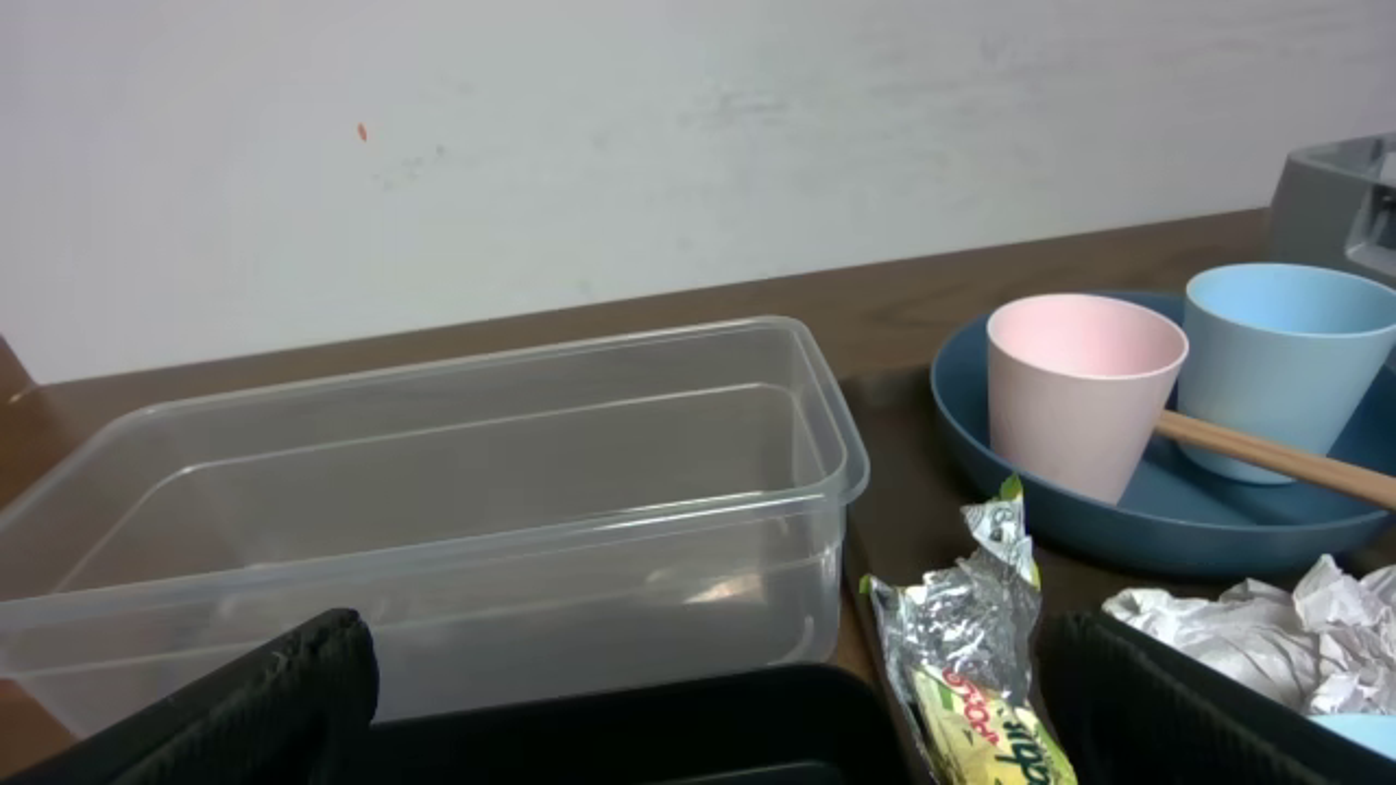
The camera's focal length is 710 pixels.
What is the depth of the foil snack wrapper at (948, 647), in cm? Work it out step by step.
True size ≈ 5.0 cm
Opposite edges: (887, 659), (1030, 632)
Size in pixels = √((1030 - 887)² + (659 - 632)²) = 146 px
Distance from the camera = focal length × true size / size in pixels = 710 × 5.0 / 146 = 24.3 cm
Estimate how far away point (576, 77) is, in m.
0.517
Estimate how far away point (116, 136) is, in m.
0.507
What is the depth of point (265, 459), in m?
0.334
